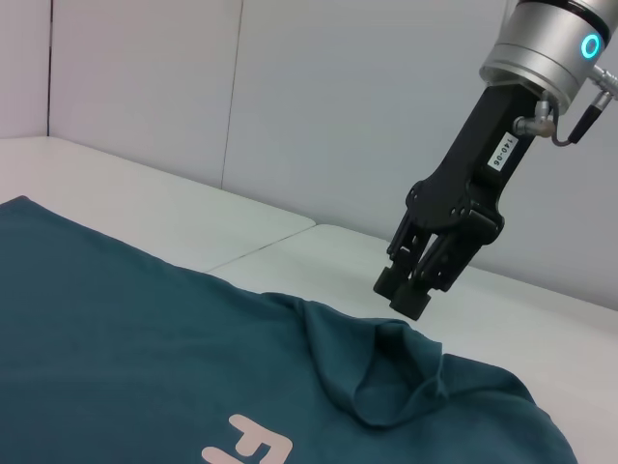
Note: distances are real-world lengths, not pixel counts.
the spot at (135, 347) to the spot at (47, 34) straight line	0.80 meters
measured depth of the spot at (522, 226)	0.79 meters
camera range to the spot at (47, 34)	1.05 meters
the spot at (270, 403) z distance from camera	0.43 meters
